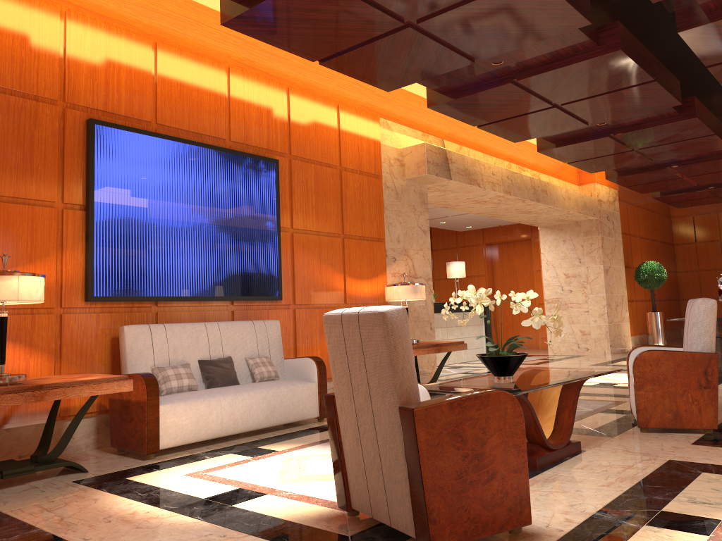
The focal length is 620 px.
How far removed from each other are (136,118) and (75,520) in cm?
339

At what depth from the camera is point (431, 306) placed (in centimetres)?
846

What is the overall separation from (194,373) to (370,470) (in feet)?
9.26

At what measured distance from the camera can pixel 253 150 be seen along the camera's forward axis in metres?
6.32

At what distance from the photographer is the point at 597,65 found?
20.1 feet

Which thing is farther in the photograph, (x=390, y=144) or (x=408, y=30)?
(x=390, y=144)

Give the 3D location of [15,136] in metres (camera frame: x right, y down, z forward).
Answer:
(-2.52, -0.80, 4.56)

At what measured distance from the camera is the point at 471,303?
3977mm

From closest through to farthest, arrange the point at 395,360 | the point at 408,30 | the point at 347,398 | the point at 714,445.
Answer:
the point at 395,360 → the point at 347,398 → the point at 714,445 → the point at 408,30

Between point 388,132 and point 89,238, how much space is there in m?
4.37

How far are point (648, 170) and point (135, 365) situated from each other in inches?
375

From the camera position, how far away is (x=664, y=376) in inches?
178

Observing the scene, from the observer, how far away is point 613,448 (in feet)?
13.5

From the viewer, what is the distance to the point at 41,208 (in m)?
4.65

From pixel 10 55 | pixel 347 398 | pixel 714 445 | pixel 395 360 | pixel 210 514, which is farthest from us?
pixel 10 55

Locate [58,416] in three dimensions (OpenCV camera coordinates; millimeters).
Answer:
(-2227, 1263, 4606)

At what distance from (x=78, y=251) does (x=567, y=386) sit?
3.73 meters

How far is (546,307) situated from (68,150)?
10746 mm

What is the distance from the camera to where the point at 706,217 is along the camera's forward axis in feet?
57.9

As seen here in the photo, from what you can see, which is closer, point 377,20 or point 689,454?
point 689,454

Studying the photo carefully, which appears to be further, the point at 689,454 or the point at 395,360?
the point at 689,454

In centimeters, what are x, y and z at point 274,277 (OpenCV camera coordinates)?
(-86, 32, 625)

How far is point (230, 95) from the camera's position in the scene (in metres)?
6.14
